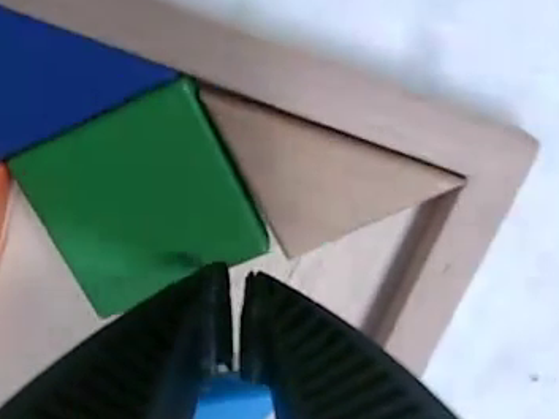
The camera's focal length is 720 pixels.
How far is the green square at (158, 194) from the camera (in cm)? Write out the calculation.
Physical size: about 3.6 cm
Edges: (55, 246), (230, 159)
Size in the image = sqrt((230 - 55)^2 + (246 - 159)^2) = 195 px
Depth = focal length * physical size / size in the image = 720 * 3.6 / 195 = 13.3 cm
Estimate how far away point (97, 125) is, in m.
0.122
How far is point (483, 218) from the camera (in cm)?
13.0
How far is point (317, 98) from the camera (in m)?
0.121
